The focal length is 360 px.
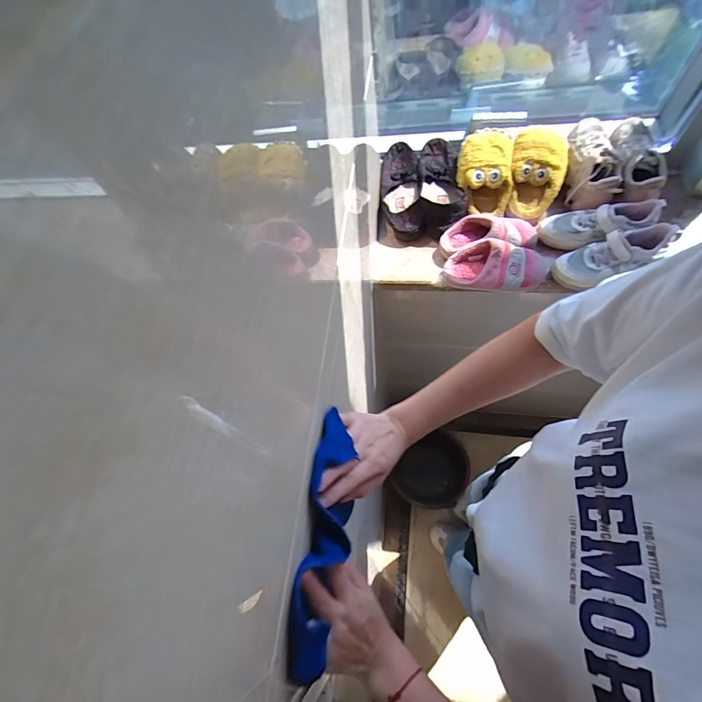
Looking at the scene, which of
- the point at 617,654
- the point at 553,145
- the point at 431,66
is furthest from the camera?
the point at 431,66

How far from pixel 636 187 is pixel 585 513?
0.674 metres

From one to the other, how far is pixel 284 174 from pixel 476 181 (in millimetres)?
402

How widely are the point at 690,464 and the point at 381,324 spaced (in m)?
0.745

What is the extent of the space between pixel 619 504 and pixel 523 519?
109 millimetres

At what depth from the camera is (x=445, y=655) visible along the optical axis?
106.6 centimetres

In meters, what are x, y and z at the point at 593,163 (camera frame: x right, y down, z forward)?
(0.457, -0.353, 0.674)

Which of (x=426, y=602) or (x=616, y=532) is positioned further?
(x=426, y=602)

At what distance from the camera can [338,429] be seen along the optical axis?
14.99 inches

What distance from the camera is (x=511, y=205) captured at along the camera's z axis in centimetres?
71.8

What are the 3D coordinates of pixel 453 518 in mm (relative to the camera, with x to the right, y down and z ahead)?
(349, 569, 1214)

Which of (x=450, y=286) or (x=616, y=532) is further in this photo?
(x=450, y=286)

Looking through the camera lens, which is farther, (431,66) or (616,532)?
(431,66)

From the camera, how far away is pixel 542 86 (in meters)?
0.800

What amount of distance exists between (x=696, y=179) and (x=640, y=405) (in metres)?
0.700

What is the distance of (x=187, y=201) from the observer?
2.843 feet

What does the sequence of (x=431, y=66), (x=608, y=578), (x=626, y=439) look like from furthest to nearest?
(x=431, y=66), (x=626, y=439), (x=608, y=578)

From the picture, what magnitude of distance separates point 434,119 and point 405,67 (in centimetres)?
16.8

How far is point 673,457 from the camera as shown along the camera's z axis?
209mm

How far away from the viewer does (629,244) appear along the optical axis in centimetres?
60.2

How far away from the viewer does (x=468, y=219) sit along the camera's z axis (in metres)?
0.699

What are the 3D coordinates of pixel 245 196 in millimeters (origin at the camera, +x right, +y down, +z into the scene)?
(-243, -357, 828)

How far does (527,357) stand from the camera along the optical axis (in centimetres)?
43.0
